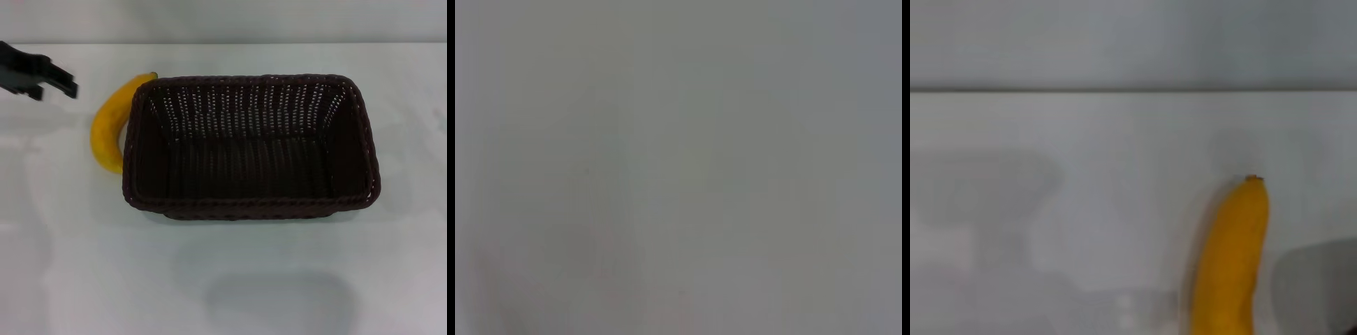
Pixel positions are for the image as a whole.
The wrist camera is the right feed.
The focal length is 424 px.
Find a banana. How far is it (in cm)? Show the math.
Position in the image: (1231, 259)
Opposite edges: (1200, 252), (1260, 260)
Span in pixels = √((1260 − 1200)² + (260 − 252)²) = 61 px
True span ≈ 4.2 cm
Distance from the camera = focal length × true span / span in pixels = 424 × 4.2 / 61 = 29.2 cm
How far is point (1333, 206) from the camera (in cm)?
36.7
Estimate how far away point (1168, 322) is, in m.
0.289
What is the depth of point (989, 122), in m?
0.310
